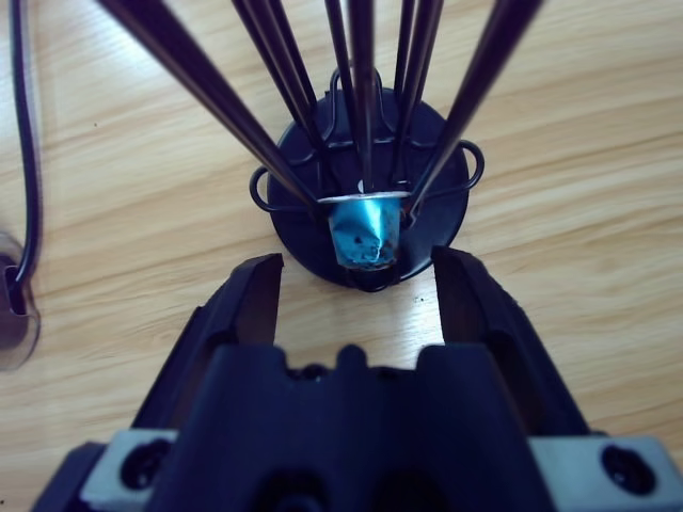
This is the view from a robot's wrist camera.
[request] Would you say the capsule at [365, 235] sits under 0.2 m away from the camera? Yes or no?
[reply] yes
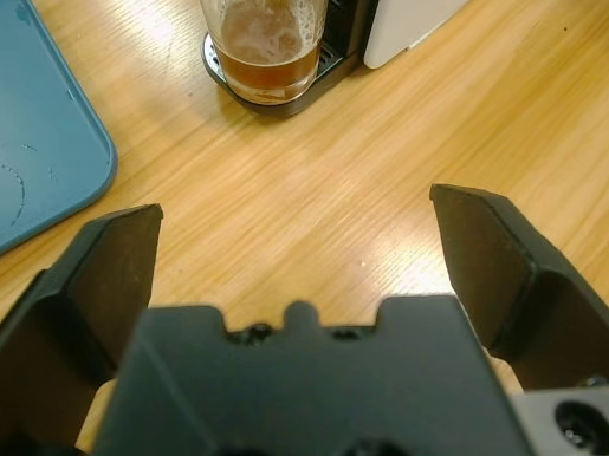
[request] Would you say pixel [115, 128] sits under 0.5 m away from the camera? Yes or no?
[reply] yes
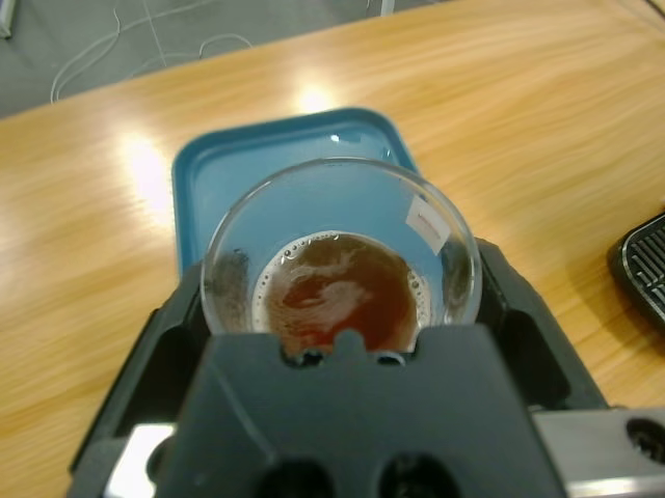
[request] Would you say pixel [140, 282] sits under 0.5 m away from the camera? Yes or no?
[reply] yes
